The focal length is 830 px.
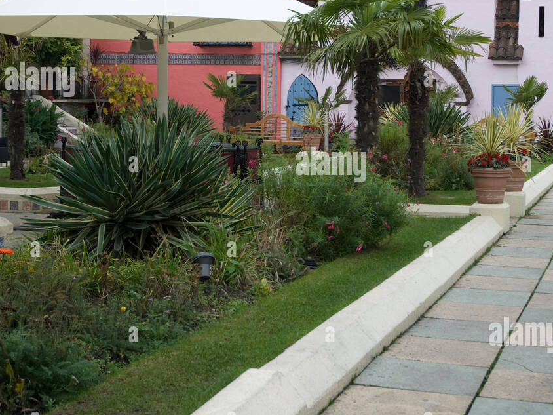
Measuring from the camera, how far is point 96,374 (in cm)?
459

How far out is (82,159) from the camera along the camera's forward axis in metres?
6.97

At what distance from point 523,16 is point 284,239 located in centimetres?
1828

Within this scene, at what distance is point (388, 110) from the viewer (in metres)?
16.7

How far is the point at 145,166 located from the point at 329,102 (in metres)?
16.3

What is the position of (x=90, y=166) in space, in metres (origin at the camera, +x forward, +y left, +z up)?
(6.84, 1.51, 0.33)

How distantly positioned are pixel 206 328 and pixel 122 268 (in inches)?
38.3

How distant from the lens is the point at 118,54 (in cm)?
2642

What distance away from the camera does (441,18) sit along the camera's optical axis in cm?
1113

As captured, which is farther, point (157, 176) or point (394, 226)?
point (394, 226)

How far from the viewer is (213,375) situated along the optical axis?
15.3 feet

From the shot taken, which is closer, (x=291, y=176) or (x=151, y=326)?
(x=151, y=326)

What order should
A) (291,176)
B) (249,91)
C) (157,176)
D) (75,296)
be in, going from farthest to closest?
(249,91)
(291,176)
(157,176)
(75,296)

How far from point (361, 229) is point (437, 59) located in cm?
472

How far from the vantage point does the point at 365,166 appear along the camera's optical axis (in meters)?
8.81

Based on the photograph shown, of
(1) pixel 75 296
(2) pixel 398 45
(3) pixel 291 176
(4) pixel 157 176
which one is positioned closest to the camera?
(1) pixel 75 296

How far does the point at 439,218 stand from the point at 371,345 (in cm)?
556

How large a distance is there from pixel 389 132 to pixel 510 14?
489 inches

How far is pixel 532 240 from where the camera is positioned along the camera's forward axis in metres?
10.1

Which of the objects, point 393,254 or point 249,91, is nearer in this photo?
point 393,254

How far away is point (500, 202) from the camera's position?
11.0m

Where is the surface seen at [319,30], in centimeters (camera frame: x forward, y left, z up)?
(1083, -56, 232)

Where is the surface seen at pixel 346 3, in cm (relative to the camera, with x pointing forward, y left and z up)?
(1066, -91, 264)
